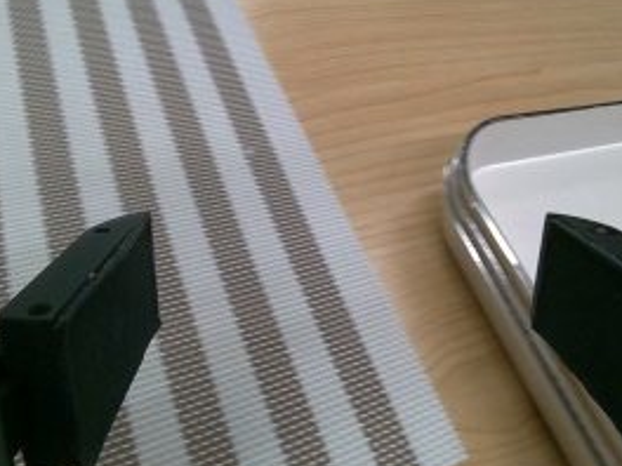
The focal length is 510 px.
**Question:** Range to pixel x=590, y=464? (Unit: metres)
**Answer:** approx. 0.137 metres

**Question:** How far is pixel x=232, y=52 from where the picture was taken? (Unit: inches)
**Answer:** approx. 8.2 inches

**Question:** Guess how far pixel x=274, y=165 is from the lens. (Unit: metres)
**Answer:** approx. 0.181 metres

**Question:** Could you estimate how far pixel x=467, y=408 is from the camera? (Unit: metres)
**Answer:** approx. 0.151 metres

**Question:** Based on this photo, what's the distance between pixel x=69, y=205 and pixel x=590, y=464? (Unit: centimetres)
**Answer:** approx. 16.3 centimetres

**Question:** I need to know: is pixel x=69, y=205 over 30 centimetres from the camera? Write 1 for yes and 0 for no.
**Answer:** 0

